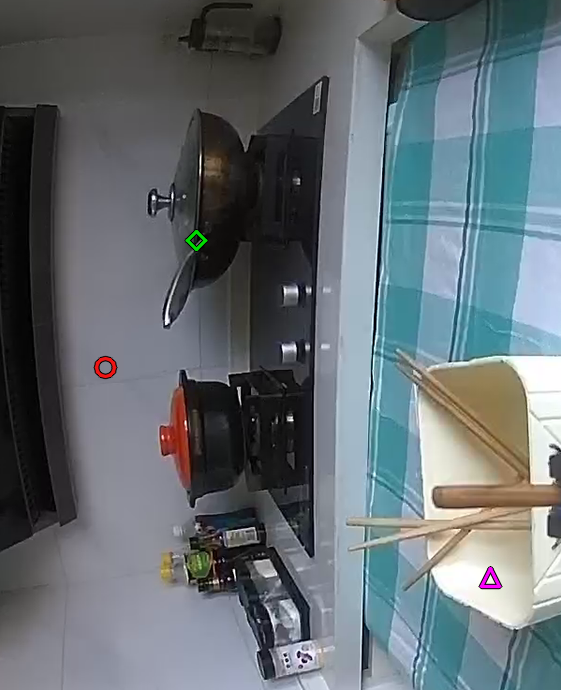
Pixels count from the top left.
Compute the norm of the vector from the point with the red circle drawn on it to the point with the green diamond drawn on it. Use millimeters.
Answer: 514 millimeters
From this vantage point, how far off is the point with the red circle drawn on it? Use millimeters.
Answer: 1259 millimeters
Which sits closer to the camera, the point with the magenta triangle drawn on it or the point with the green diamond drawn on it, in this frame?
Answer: the point with the magenta triangle drawn on it
